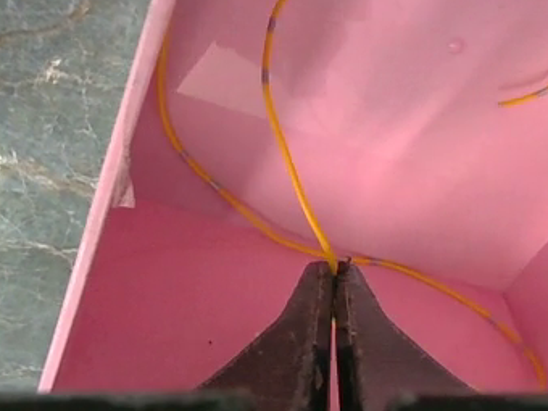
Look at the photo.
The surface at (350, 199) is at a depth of 19.8 centimetres.
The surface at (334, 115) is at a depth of 17.7 centimetres.
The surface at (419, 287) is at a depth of 21.3 centimetres.
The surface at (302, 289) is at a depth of 12.7 centimetres.
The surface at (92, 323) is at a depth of 14.7 centimetres.
